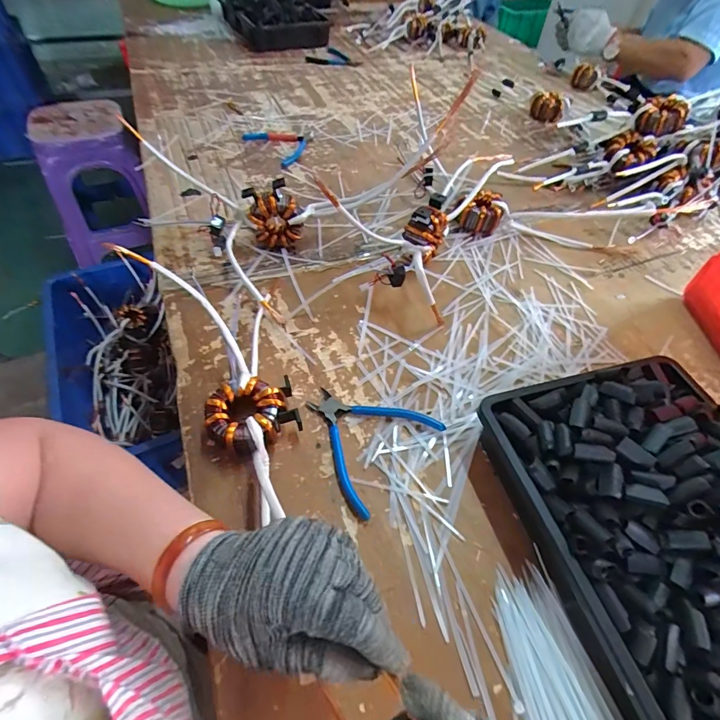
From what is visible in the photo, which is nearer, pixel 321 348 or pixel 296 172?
pixel 321 348

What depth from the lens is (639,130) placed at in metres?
0.769

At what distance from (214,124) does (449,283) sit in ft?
2.202

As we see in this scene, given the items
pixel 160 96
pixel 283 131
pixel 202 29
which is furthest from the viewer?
pixel 202 29

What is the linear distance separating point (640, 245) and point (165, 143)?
925mm

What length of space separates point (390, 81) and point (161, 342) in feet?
3.075

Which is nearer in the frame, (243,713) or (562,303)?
(243,713)

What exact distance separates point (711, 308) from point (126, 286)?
1.290 m

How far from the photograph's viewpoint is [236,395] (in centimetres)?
43.8

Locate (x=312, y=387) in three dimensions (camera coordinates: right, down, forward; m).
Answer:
(-0.057, 0.032, 0.494)

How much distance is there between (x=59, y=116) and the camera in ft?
4.329

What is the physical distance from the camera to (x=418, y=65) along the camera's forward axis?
118.7cm

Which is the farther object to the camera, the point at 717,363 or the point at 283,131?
the point at 283,131

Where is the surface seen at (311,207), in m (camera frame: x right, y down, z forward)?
(-0.072, -0.227, 0.612)

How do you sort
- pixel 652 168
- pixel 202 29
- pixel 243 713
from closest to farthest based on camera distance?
pixel 243 713 → pixel 652 168 → pixel 202 29

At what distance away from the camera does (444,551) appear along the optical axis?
1.271 feet

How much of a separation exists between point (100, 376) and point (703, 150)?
1.385 metres

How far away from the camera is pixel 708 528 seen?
1.052 feet

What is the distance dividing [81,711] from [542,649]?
0.323 m

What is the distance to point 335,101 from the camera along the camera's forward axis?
1014 mm

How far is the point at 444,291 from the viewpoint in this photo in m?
0.606

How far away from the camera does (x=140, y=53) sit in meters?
1.088

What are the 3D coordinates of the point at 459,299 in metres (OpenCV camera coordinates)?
(0.144, -0.088, 0.596)
